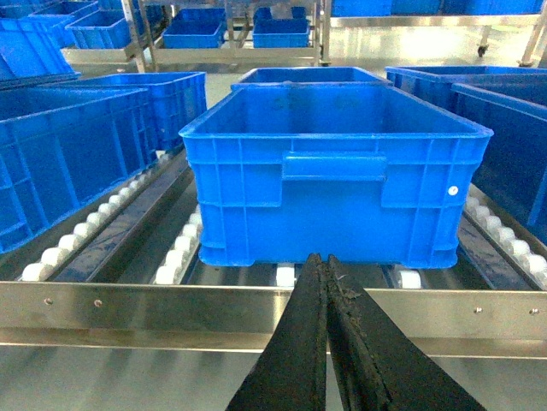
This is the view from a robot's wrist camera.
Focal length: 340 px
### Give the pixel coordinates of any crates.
column 338, row 171

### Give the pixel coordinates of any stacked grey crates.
Not in frame.

